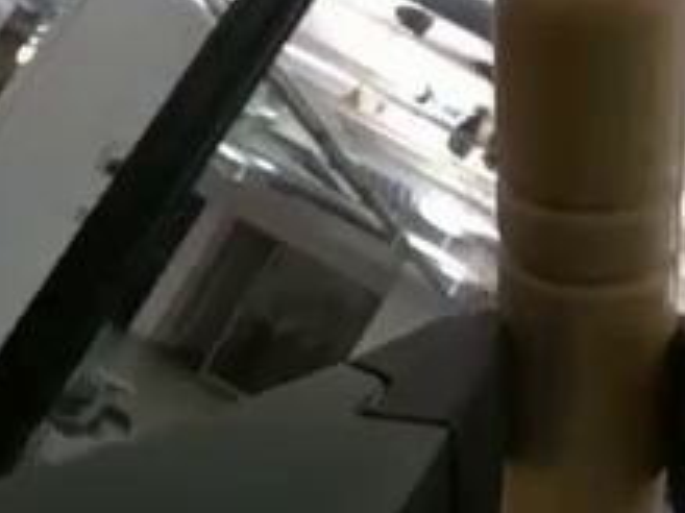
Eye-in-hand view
Looking through the camera, pixel (x=186, y=139) is about six hundred forty-two millimetres away.
The front-to-back separation from pixel (x=530, y=505) back to pixel (x=251, y=258) is four thousand nine hundred eighty-five millimetres.
Taking depth into account, pixel (x=186, y=139) and pixel (x=64, y=157) are four thousand four millimetres apart.
The range from the camera to pixel (x=145, y=179) is six hundred forty millimetres.
Checking pixel (x=608, y=186) against pixel (x=101, y=129), the one with less depth is pixel (x=608, y=186).
Measured from the camera, pixel (x=64, y=157) is four thousand four hundred eighty-six millimetres away.
The real-world distance between pixel (x=608, y=186) and pixel (x=251, y=258) is approximately five thousand twenty-two millimetres.
